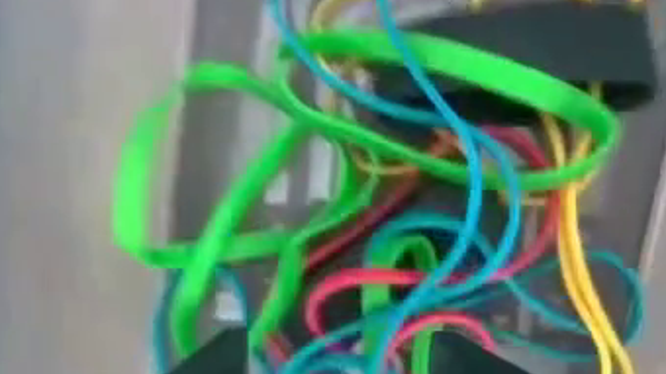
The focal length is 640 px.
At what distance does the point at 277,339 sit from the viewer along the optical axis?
0.531 ft

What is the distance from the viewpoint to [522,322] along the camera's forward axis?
16.0cm

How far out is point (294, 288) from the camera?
0.160m

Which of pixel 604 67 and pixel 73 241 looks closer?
pixel 604 67

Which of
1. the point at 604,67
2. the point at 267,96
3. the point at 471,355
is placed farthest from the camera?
the point at 267,96

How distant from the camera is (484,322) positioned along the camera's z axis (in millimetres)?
160

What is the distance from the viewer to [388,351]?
0.150m

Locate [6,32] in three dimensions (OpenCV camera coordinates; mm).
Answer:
(-93, -44, 179)

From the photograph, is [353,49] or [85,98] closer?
[353,49]

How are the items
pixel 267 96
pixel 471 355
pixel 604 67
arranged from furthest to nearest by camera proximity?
pixel 267 96
pixel 604 67
pixel 471 355

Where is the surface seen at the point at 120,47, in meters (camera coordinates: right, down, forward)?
(-0.059, -0.038, 0.174)

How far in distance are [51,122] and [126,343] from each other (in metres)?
0.067

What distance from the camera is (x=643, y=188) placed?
0.518ft

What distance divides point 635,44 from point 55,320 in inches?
6.50

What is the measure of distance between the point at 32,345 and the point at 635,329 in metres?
0.165

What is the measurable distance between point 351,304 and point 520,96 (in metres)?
0.063

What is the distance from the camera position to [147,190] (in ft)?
0.569

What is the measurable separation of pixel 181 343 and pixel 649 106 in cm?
13.0

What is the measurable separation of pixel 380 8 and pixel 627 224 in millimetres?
79

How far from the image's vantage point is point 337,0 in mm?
165

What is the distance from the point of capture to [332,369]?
158 mm

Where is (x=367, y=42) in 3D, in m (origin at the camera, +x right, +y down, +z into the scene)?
(0.007, -0.032, 0.148)

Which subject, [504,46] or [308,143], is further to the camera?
[308,143]
